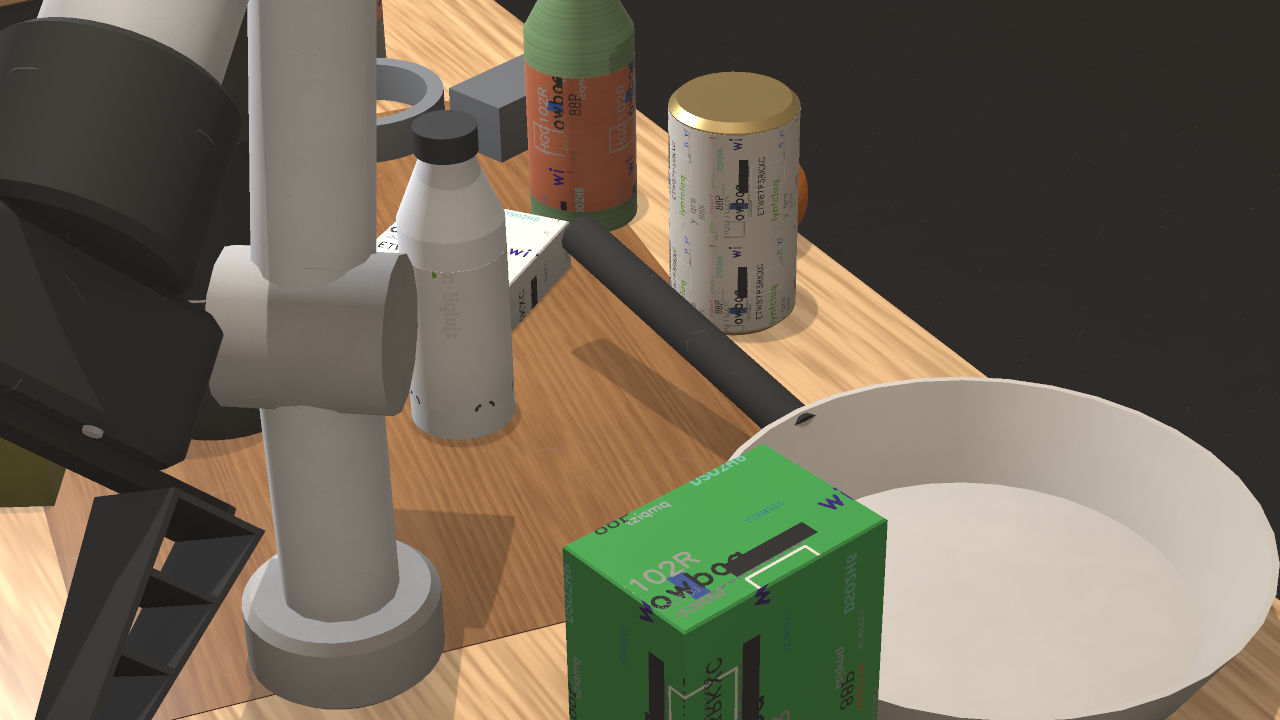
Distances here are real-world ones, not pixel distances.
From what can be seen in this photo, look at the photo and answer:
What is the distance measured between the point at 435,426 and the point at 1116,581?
1.085ft

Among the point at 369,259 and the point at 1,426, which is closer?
the point at 1,426

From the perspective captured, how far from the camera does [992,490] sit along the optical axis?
1.062 metres

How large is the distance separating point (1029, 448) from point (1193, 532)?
0.295 ft

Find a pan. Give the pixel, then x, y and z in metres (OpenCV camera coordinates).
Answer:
(1006, 527), at (0.165, 0.076, 1.037)

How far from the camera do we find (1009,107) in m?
3.025

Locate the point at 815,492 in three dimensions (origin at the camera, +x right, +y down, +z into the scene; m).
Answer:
(0.060, 0.046, 0.792)

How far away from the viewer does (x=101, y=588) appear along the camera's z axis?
0.567 meters

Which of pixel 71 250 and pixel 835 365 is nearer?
pixel 71 250

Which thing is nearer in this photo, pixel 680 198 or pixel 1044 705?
pixel 1044 705

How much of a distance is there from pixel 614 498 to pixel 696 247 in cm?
15.9

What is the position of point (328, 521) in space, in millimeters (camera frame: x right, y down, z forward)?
(-123, 64, 911)

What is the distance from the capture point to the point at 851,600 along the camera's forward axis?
78.4 cm

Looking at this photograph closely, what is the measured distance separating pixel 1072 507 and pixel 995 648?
11.1cm

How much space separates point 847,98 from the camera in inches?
120.26

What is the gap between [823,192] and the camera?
2.833m

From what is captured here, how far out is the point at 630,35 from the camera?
4.054 ft

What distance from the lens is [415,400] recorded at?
3.649 ft
